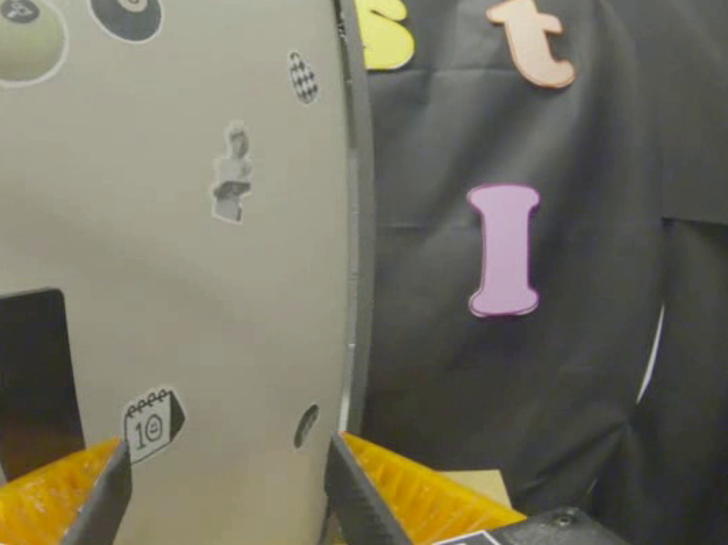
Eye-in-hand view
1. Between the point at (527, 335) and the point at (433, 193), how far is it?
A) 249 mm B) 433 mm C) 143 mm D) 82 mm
B
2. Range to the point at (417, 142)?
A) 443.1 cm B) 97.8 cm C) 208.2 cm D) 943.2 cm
B
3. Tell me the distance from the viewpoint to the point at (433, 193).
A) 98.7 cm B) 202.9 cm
A
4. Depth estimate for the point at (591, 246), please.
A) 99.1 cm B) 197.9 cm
A
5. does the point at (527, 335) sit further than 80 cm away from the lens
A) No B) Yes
B
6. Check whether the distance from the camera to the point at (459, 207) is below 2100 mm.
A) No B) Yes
B
